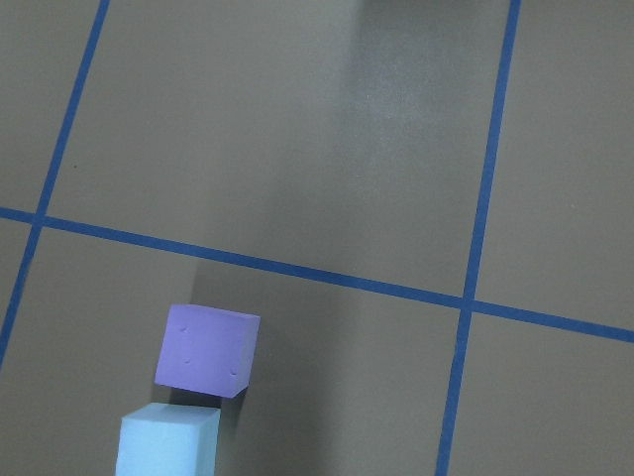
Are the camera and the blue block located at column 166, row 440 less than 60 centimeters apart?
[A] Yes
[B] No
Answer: [A] Yes
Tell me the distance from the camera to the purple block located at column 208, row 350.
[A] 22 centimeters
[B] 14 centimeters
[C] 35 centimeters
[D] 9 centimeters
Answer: [C] 35 centimeters
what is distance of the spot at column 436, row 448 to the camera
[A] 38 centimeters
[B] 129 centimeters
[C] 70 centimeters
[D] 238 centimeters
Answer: [A] 38 centimeters
